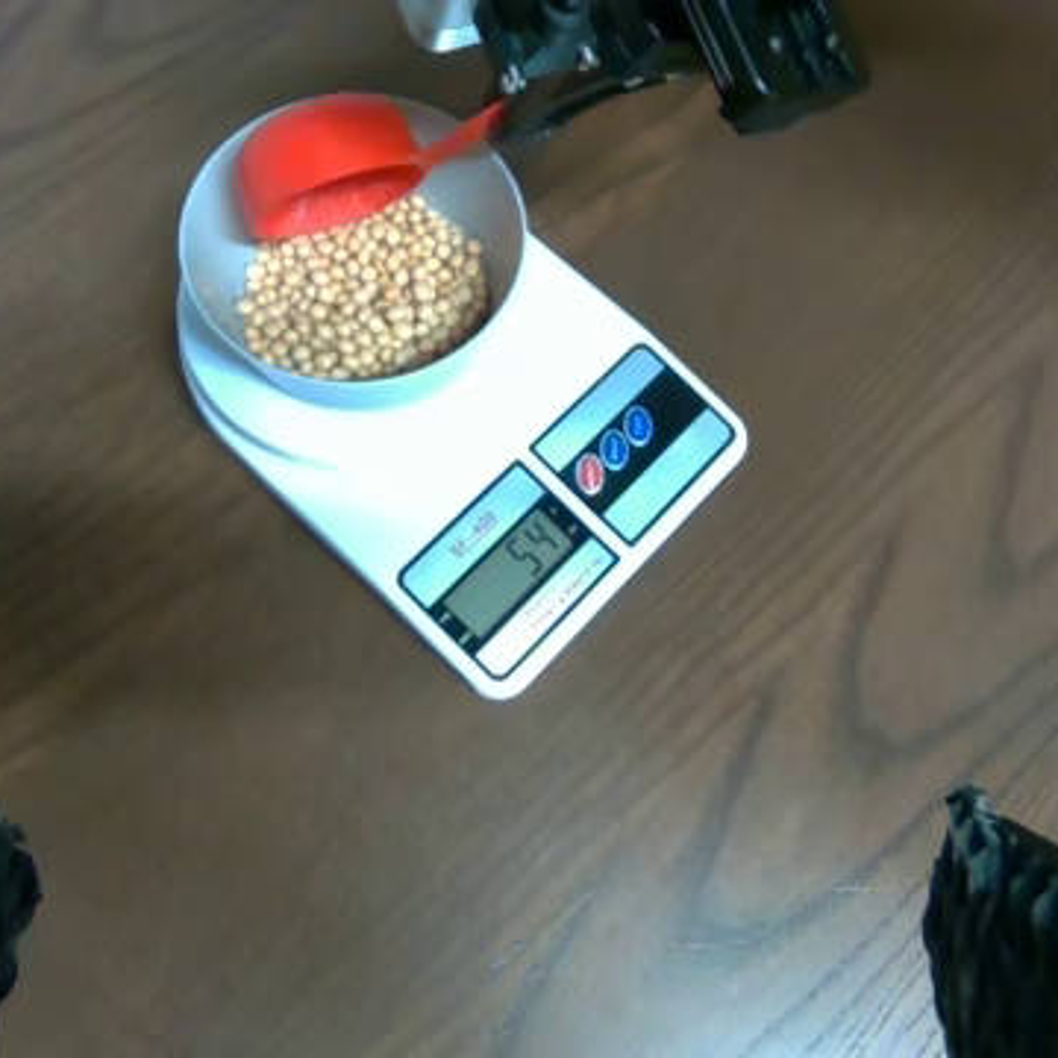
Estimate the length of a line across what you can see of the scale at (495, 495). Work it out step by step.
Real span ≈ 15.2 cm
Edges: (312, 531), (569, 267)
Apparent span = √((569 - 312)² + (531 - 267)²) = 368 px
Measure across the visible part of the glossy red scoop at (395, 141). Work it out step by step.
Real span ≈ 8.8 cm
Edges: (238, 188), (501, 111)
Apparent span = √((501 - 238)² + (188 - 111)²) = 274 px
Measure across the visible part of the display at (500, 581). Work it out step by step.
Real span ≈ 5.2 cm
Edges: (462, 620), (558, 524)
Apparent span = √((558 - 462)² + (620 - 524)²) = 136 px
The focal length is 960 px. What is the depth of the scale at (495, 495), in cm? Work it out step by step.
Depth = focal length × real span / apparent span = 960 × 15.2 / 368 = 39.7 cm
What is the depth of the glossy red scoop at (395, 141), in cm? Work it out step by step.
Depth = focal length × real span / apparent span = 960 × 8.8 / 274 = 30.8 cm
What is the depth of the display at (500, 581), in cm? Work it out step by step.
Depth = focal length × real span / apparent span = 960 × 5.2 / 136 = 36.7 cm
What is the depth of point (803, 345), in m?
0.417
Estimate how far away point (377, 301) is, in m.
0.356
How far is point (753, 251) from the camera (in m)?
0.432
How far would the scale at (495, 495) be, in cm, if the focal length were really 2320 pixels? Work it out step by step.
Depth = focal length × real span / apparent span = 2320 × 15.2 / 368 = 95.8 cm
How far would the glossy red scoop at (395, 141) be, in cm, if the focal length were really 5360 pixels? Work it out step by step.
Depth = focal length × real span / apparent span = 5360 × 8.8 / 274 = 172.1 cm
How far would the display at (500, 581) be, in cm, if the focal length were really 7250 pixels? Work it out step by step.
Depth = focal length × real span / apparent span = 7250 × 5.2 / 136 = 277.2 cm
